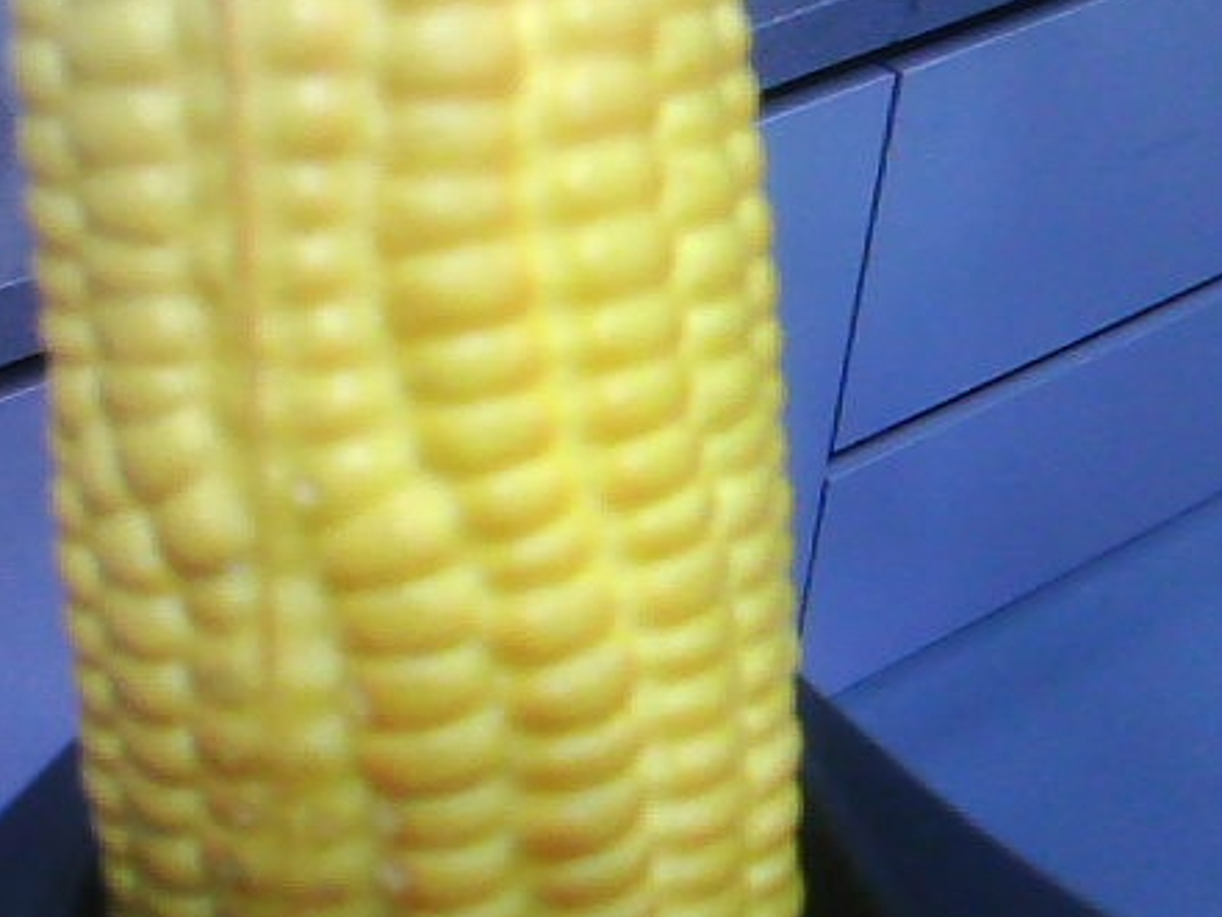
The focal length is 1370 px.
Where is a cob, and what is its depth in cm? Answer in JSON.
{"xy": [400, 214], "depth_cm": 7.2}
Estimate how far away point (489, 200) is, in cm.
7.2
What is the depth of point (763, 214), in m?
0.087
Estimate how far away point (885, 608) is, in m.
1.369
